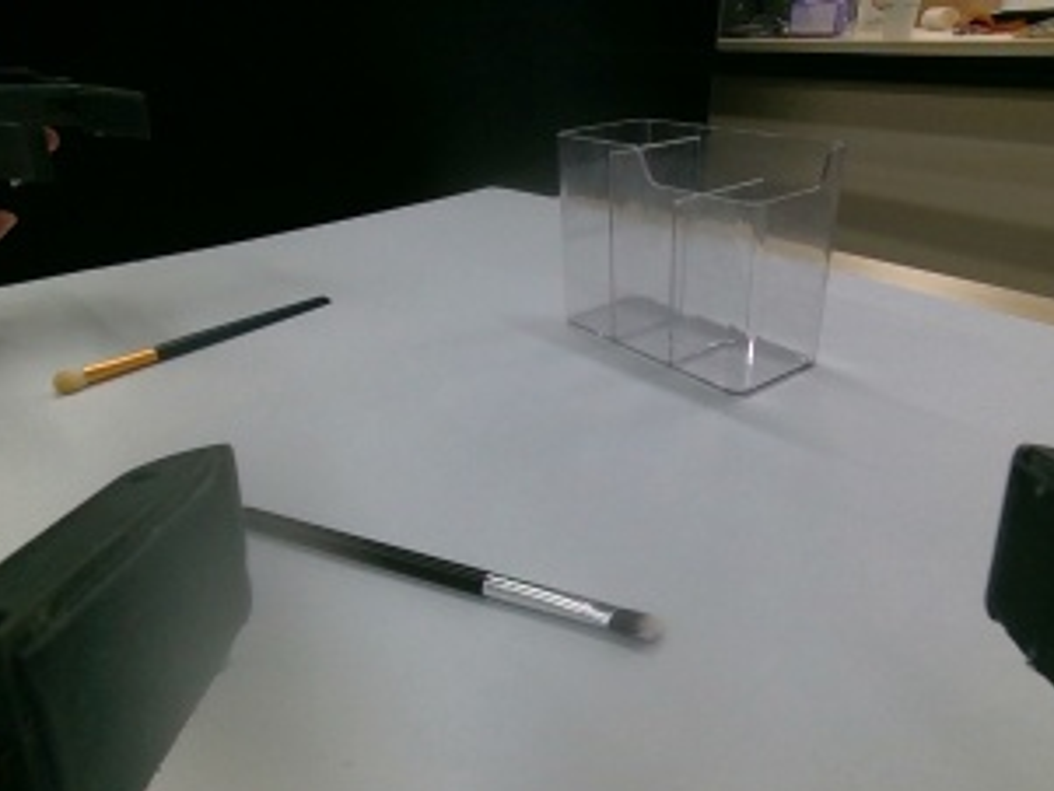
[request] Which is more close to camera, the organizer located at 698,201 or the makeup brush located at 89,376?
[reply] The organizer sits closer.
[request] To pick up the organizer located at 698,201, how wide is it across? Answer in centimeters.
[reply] Best guess: 13.0 centimeters.
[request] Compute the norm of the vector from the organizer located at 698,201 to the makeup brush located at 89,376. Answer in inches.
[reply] ~11.8 inches
